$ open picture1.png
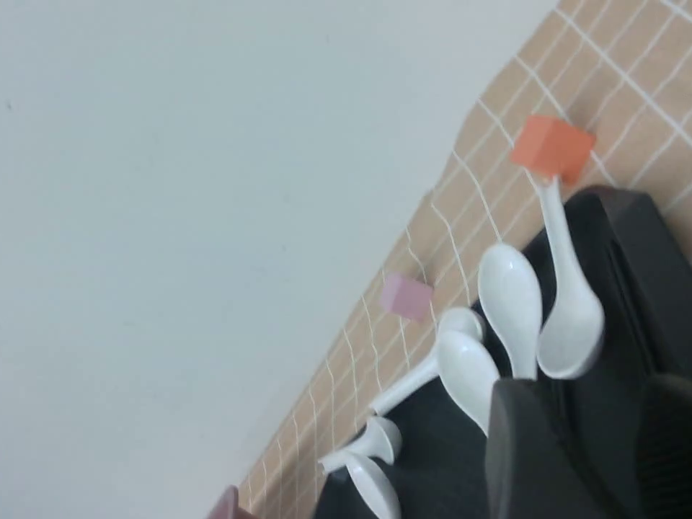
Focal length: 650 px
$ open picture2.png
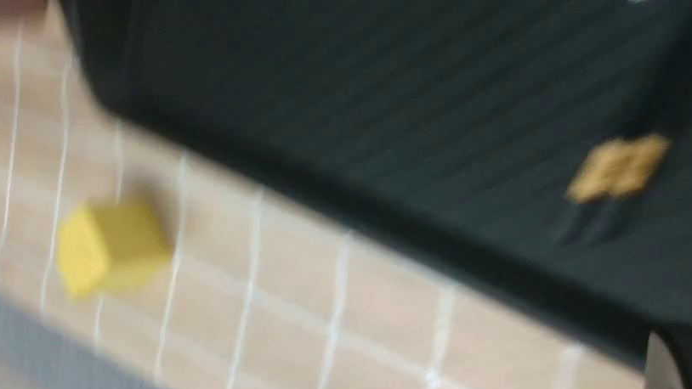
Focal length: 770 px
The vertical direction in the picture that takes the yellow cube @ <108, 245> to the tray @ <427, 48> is up.
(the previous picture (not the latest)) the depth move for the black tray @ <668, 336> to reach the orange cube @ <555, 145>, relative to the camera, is farther
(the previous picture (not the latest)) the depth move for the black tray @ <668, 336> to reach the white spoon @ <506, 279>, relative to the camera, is farther
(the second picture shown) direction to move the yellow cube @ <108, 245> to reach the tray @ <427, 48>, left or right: right
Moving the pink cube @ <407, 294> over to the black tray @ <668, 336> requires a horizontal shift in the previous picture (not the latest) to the right.
